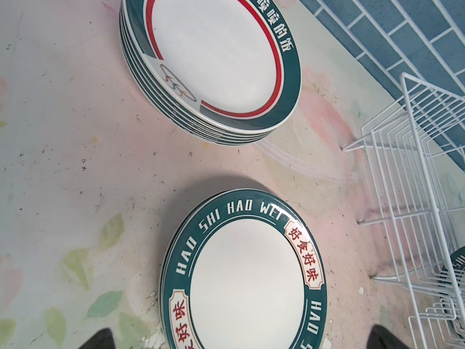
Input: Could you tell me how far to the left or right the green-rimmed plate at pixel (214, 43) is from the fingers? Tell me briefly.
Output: 0.024 m to the left.
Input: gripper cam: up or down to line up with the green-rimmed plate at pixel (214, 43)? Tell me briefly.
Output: Up, in the image.
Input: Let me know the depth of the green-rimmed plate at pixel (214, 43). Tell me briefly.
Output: Roughly 0.289 m from the viewpoint.
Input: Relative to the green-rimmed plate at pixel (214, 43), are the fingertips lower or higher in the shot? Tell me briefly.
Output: In the shot, the fingertips appear lower than the green-rimmed plate at pixel (214, 43).
